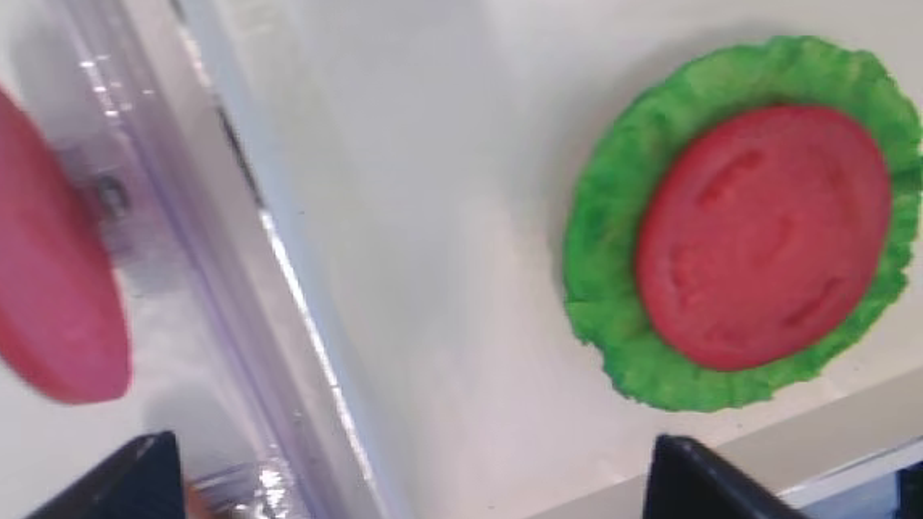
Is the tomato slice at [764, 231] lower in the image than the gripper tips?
no

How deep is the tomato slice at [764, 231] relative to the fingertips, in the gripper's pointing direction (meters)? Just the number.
0.123

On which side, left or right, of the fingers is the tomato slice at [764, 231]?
right

